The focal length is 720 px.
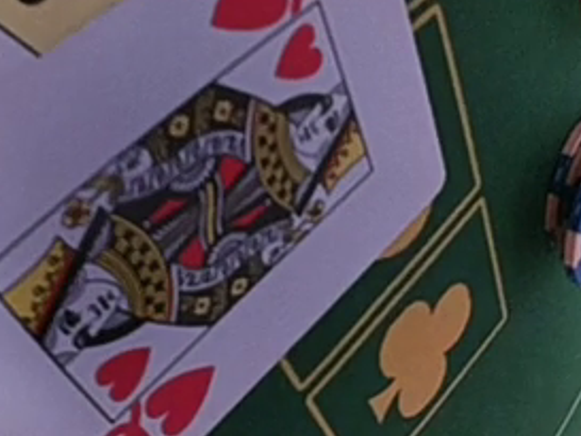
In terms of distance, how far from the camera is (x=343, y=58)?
0.102m

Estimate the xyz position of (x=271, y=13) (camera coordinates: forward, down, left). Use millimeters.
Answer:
(90, -26, 3)

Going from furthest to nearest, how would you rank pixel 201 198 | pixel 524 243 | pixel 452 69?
1. pixel 524 243
2. pixel 452 69
3. pixel 201 198

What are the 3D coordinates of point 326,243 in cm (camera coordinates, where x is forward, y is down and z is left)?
(11.2, 0.4, -0.6)

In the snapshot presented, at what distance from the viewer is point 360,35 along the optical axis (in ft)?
0.337

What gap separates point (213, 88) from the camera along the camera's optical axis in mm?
88

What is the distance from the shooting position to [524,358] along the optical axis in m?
0.189

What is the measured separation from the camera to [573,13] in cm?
14.7

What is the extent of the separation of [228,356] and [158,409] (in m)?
0.013

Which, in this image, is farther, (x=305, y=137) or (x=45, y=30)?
(x=305, y=137)

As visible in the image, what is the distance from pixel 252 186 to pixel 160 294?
0.019 meters

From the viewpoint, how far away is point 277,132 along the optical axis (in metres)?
0.098

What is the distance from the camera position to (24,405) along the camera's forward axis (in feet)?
0.272

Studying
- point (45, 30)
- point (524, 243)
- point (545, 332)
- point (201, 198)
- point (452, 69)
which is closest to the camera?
point (45, 30)

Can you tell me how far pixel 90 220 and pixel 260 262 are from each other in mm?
30

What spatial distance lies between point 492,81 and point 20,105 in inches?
3.62

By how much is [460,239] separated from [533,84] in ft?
0.119

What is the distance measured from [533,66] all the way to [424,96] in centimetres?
3.8

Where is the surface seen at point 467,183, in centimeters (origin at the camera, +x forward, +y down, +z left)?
(13.8, -0.7, -3.4)

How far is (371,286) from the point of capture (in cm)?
12.6

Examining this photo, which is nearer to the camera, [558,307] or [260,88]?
[260,88]

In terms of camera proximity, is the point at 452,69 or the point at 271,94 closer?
the point at 271,94

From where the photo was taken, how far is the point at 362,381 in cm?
13.4
